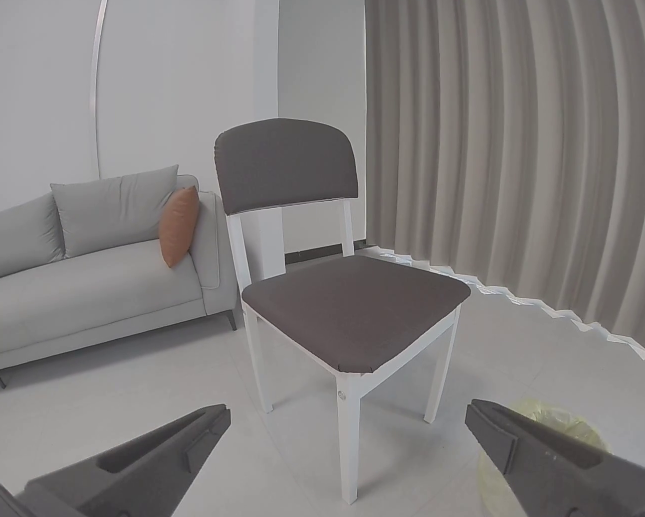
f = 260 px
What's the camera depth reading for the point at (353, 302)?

That's 496 millimeters.

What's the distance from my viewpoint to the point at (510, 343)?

Estimated at 893 millimeters.

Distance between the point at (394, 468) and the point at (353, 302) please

approx 441 millimeters

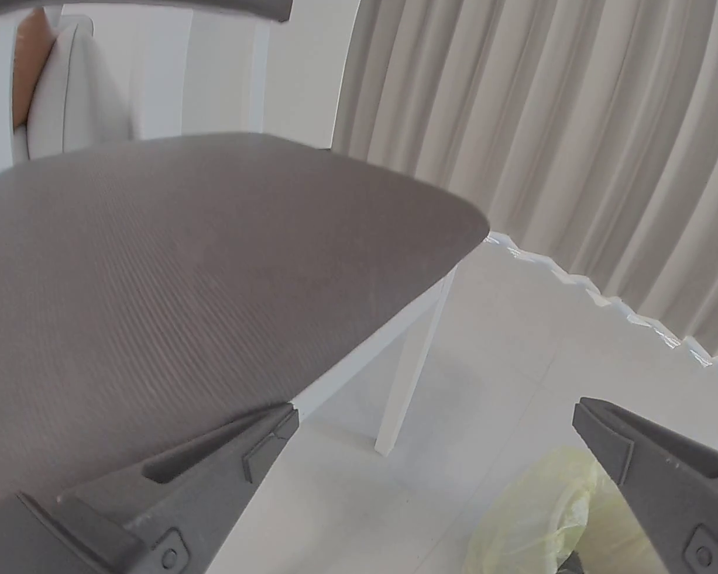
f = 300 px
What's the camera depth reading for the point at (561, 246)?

That's 1150 millimeters.

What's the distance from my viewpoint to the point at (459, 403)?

Estimated at 787 millimeters.

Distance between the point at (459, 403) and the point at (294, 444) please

approx 442 millimeters

